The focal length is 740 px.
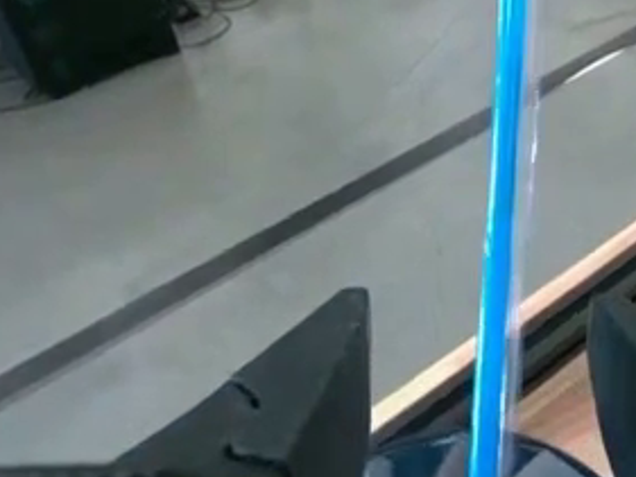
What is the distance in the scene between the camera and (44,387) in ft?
5.048

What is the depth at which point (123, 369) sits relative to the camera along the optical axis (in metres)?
1.528

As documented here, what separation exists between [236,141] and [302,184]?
29.7 centimetres

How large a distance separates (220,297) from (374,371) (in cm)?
40.7

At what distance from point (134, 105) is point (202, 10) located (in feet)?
2.100

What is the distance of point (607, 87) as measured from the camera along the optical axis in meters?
1.913

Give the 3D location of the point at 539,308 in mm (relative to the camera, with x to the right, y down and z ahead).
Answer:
(104, 33, 336)

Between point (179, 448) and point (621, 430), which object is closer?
point (179, 448)

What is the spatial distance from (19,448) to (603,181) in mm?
1325

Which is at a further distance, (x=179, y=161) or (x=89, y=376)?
(x=179, y=161)

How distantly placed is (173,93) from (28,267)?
29.59 inches

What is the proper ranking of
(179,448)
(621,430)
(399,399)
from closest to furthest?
(179,448), (621,430), (399,399)

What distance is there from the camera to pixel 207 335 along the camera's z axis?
1547mm

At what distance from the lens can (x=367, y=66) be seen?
2231 mm

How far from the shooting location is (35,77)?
2.374m

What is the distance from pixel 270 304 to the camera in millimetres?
1580

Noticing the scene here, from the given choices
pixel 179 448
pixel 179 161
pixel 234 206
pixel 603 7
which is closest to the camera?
pixel 179 448

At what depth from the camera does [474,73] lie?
2.087m

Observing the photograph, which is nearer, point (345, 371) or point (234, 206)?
point (345, 371)

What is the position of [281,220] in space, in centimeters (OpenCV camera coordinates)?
(-8.0, -4.5, 176.8)

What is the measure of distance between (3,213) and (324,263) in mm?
910

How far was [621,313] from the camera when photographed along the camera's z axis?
0.094 m

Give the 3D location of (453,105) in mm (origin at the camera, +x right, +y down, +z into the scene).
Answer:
(378, -371, 1988)
